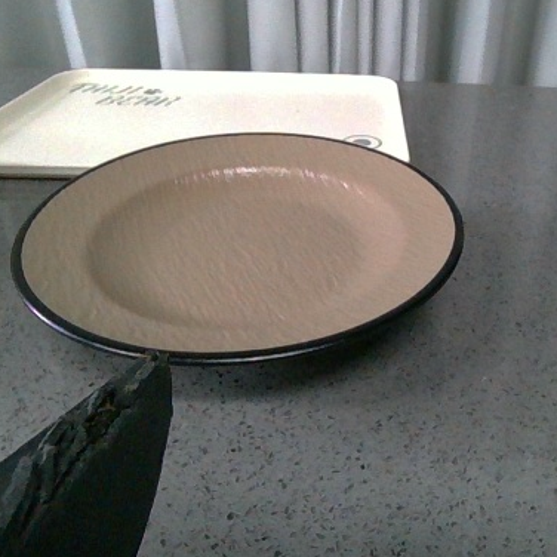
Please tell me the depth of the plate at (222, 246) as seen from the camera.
0.331m
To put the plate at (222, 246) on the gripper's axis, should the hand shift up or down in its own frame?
down
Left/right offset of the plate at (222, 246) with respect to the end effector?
0.080m to the left
